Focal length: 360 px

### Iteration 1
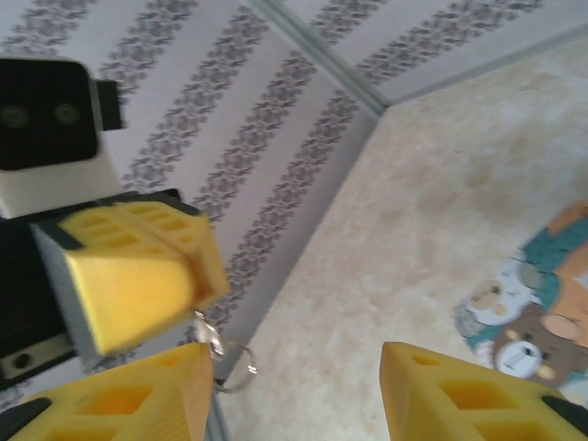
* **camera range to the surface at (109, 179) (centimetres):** 16.8
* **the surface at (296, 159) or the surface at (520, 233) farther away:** surface at (296, 159)

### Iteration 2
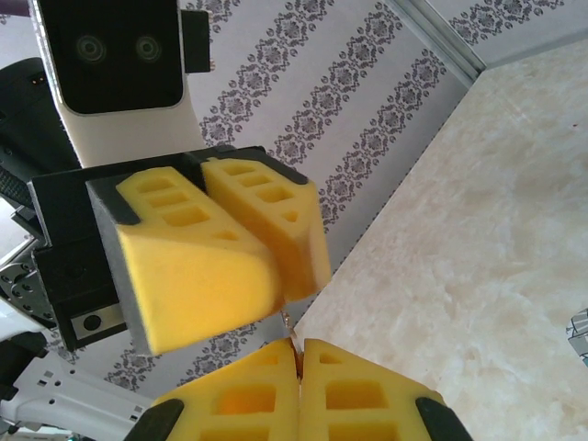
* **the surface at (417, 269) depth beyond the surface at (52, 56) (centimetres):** 39.5

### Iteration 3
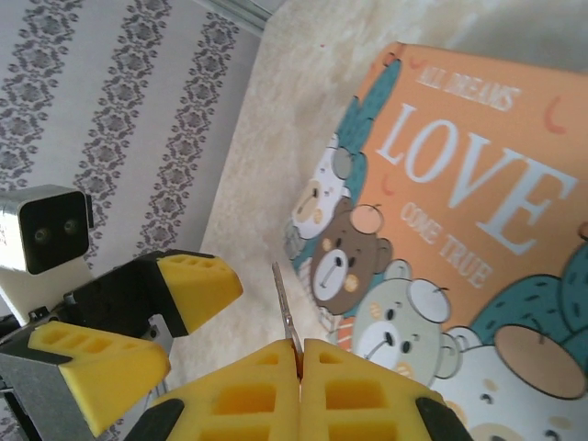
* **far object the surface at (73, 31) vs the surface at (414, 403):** surface at (73, 31)
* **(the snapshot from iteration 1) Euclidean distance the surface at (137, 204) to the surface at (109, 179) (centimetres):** 3.1
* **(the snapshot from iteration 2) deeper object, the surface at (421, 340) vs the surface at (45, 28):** surface at (421, 340)

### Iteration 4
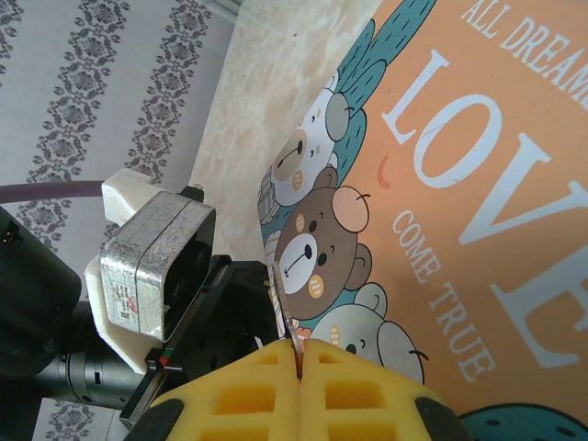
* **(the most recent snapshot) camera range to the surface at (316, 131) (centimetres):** 15.8
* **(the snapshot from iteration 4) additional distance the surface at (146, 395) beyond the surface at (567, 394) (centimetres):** 8.7
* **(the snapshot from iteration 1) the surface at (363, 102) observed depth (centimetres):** 85.1
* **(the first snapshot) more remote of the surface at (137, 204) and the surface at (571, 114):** surface at (571, 114)
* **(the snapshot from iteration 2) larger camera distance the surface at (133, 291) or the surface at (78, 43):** surface at (78, 43)
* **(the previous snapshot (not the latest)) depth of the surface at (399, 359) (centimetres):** 12.5
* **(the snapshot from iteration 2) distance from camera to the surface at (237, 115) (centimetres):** 69.3
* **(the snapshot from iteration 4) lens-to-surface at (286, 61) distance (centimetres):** 39.5
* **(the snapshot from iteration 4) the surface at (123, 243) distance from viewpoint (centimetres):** 12.2
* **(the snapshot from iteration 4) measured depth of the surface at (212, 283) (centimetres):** 18.8
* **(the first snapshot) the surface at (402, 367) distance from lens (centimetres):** 7.7
